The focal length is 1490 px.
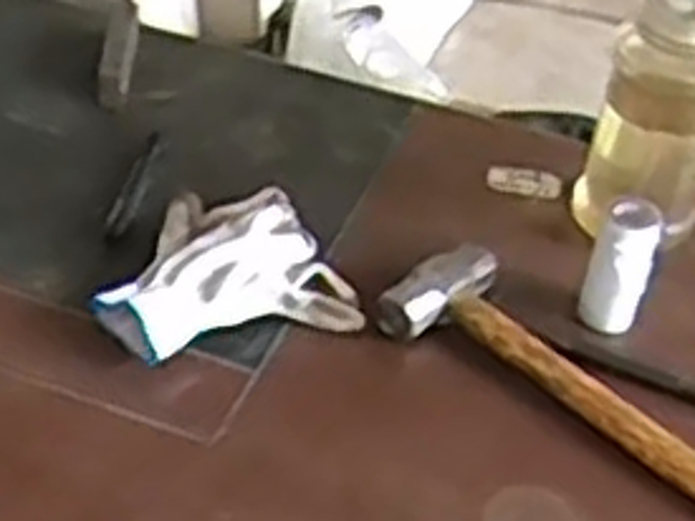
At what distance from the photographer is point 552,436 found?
107.9 cm

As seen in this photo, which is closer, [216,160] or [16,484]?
[16,484]

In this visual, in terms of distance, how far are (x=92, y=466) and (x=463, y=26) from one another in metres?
1.396

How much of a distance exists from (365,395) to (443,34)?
122.6cm

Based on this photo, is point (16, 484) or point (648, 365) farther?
point (648, 365)

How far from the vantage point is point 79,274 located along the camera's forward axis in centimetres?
118.9

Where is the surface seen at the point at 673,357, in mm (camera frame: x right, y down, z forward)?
(241, 72, 1115)

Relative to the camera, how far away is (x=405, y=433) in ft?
3.521

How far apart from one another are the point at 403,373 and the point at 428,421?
0.043 meters

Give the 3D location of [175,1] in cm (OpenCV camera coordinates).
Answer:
(-19.3, -29.0, 166.8)

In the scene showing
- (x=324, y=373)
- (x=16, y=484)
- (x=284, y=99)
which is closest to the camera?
(x=16, y=484)

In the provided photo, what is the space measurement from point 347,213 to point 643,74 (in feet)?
1.026

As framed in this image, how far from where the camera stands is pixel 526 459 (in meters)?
1.065

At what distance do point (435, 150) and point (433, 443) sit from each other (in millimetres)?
327

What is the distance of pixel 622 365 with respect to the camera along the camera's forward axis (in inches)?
43.27

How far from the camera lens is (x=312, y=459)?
1.022 m

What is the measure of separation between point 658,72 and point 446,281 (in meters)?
0.223

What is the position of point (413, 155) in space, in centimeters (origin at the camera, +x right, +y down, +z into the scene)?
(5.7, -9.1, 130.5)

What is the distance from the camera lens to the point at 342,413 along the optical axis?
1.071m

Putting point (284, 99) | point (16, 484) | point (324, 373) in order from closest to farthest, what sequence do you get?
point (16, 484)
point (324, 373)
point (284, 99)

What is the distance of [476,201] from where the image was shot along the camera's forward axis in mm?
1293

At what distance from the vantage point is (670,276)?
1170 millimetres
